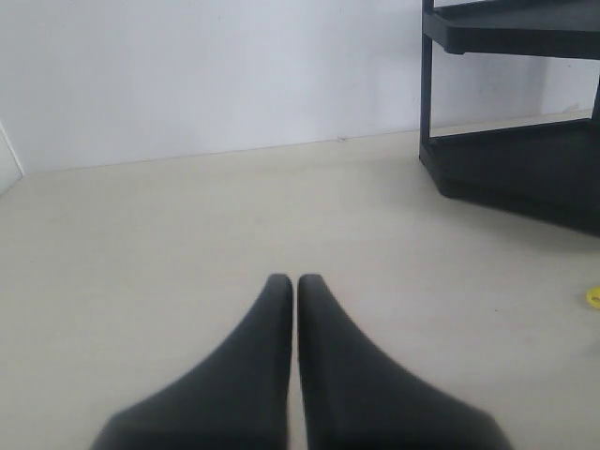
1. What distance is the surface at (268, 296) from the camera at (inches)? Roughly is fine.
~4 in
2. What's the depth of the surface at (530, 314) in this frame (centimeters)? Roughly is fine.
~36 cm
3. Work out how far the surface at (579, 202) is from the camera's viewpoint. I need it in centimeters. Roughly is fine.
~44 cm
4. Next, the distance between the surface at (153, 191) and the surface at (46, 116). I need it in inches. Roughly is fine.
~8 in
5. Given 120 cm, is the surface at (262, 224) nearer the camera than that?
yep
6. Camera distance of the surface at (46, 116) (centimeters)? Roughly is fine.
~68 cm
